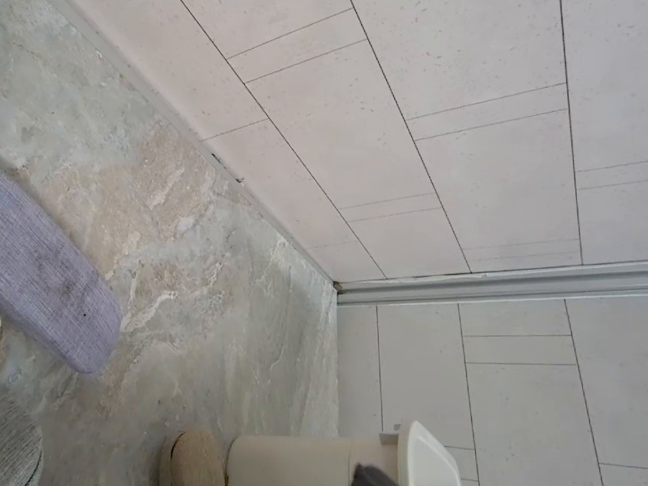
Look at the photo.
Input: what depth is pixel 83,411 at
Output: Roughly 0.339 metres.
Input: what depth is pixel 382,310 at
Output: Roughly 0.933 metres.
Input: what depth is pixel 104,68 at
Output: Roughly 0.393 metres.
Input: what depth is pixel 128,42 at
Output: Roughly 0.431 metres.
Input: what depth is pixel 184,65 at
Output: Roughly 0.467 metres.
